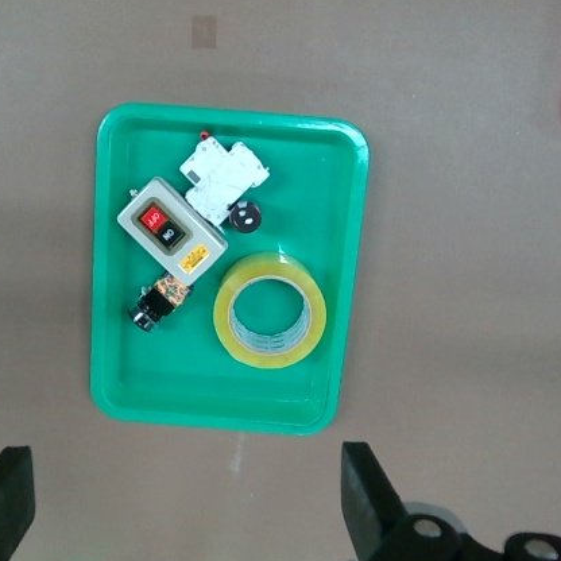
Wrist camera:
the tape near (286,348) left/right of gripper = Right
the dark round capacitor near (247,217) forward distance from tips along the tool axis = 0.336 m
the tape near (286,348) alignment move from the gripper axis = 0.074 m to the right and 0.062 m down
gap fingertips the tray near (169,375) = 0.427 m
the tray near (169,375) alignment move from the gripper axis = 0.050 m to the left and 0.107 m down
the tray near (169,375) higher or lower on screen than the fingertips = Higher
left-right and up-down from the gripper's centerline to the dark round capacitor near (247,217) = 0.033 m to the right and 0.070 m up
